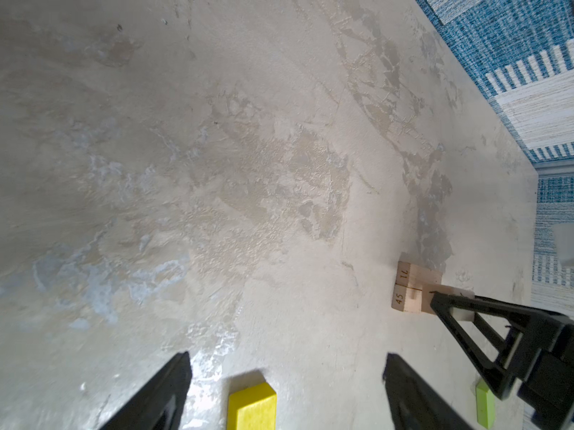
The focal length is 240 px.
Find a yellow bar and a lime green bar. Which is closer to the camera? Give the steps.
Yellow bar: pixel (253, 406), depth ≈ 15.9 cm
Lime green bar: pixel (485, 407), depth ≈ 38.7 cm
Compare the depths: 15.9 < 38.7
Closer to the camera: yellow bar
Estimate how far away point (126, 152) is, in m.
0.13
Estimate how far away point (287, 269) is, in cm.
19.2
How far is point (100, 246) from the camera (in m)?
0.13
